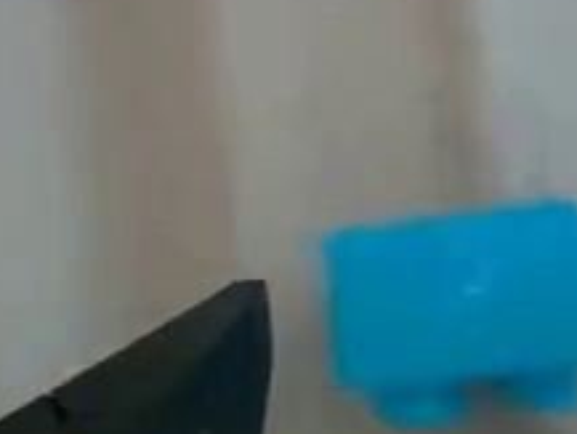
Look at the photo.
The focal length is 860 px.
Q1. What's the depth to the single blue block @ (469, 310)?
(a) 0.049m
(b) 0.101m
(c) 0.434m
(d) 0.210m
A1. b

Q2. Am I right that pixel (331, 22) is closer to the camera than pixel (224, 315), or not?
(a) No
(b) Yes
A2. a

Q3. How far off is the single blue block @ (469, 310) from pixel (331, 22)?
(a) 0.066m
(b) 0.413m
(c) 0.224m
(d) 0.122m
A3. a

Q4. Say which is nearer to the lens: pixel (91, 227) or pixel (102, 392).
(a) pixel (102, 392)
(b) pixel (91, 227)
A4. a

Q5. Tell me how far it is between pixel (224, 315) and pixel (91, 227).
(a) 0.031m
(b) 0.015m
(c) 0.063m
A5. c

Q6. Estimate the camera's range to pixel (224, 190).
(a) 0.038m
(b) 0.148m
(c) 0.293m
(d) 0.075m
A6. b

Q7. Please tell me the depth of pixel (22, 22) as seen from the camera.
(a) 0.110m
(b) 0.166m
A7. b

